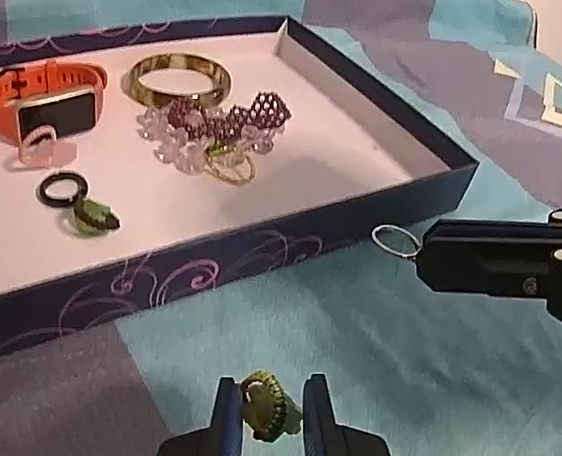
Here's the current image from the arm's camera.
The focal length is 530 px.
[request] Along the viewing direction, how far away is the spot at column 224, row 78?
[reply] 31.0 centimetres.
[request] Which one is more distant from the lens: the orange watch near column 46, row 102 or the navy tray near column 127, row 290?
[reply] The orange watch.
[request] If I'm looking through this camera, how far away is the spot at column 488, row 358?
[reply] 20.1 centimetres.
